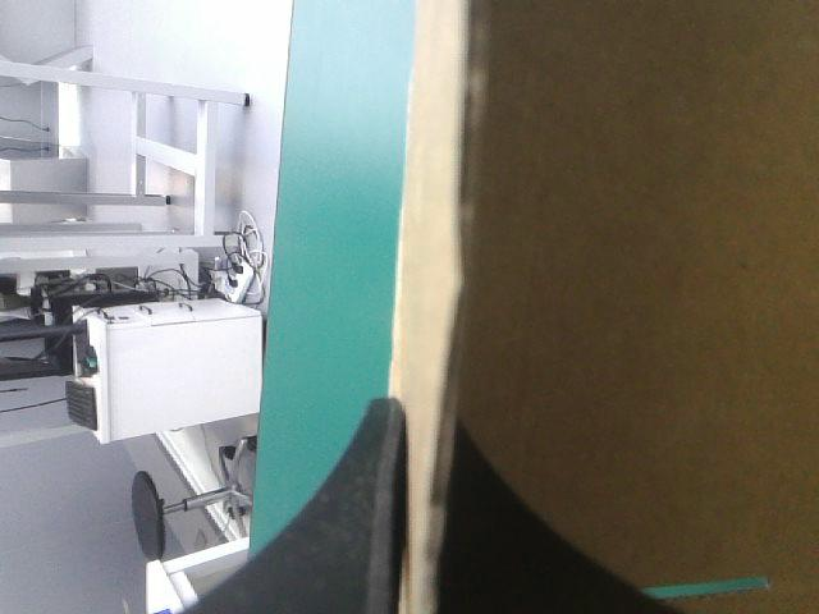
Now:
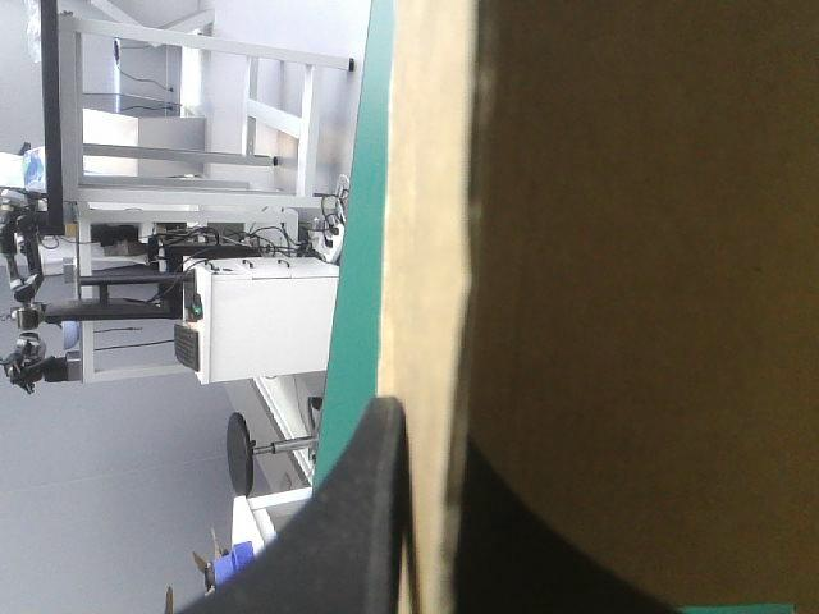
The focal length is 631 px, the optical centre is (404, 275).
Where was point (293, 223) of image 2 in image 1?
[193, 263]
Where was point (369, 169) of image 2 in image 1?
[307, 199]
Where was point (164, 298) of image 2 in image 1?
[52, 354]
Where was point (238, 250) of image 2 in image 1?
[133, 295]
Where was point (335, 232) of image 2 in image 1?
[240, 270]
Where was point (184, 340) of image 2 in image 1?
[78, 398]
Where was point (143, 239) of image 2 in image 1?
[23, 291]
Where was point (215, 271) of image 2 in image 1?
[110, 320]
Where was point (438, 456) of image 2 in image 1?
moved
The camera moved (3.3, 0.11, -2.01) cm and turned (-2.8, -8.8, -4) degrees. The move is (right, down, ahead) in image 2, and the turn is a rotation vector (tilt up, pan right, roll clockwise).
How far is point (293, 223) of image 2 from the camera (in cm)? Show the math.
Match in image 1: (193, 263)
Lens distortion: small
With the camera's turn undone = (193, 263) rotated by (2.8, 8.8, 4) degrees = (298, 222)
Parallax in x = 298 − 293 = 5 px, too small to triangulate
Depth by eye ≈ 276.2 cm
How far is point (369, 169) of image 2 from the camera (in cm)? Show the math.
Match in image 1: (307, 199)
Lens distortion: small
With the camera's turn undone = (307, 199) rotated by (2.8, 8.8, 4) degrees = (411, 165)
Parallax in x = 411 − 369 = 42 px
Pixels from centre = 411 − 404 = 7 px
Depth = (focal length × move right − pixels from centre × move ahead) ÷ parallax = (631 × 3.3 − 7 × (-2.01)) ÷ 42 = (2082.3 − (-14.07)) ÷ 42 = 2096.37 ÷ 42 = 49.9 cm
